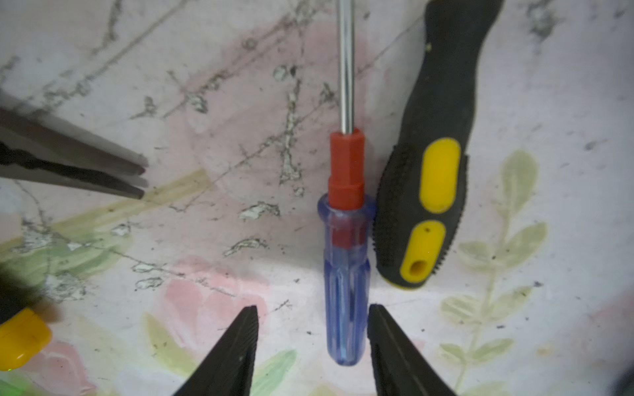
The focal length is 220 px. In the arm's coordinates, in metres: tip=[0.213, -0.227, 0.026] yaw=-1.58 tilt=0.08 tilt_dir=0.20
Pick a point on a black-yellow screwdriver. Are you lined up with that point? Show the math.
Black-yellow screwdriver: pixel (421, 195)
Where the gripper would land: (314, 288)
Offset right in the image ≈ 0.031 m
Offset up in the image ≈ 0.058 m
Image right, in the arm's axes = (cos(yaw), sin(yaw)) = (cos(-1.58), sin(-1.58)) = (-0.009, -1.000)
Image up, in the arm's axes = (-sin(yaw), cos(yaw)) = (1.000, -0.009)
Move = offset right * image right + offset up * image up = 0.031 * (-0.009, -1.000) + 0.058 * (1.000, -0.009) = (0.058, -0.032) m
Target = tip + move = (0.213, -0.227) + (0.058, -0.032) = (0.271, -0.259) m
Distance to move = sqrt(0.058^2 + (-0.032)^2) = 0.066 m
Lined up (within 0.02 m)? 0.066 >= 0.02, so no
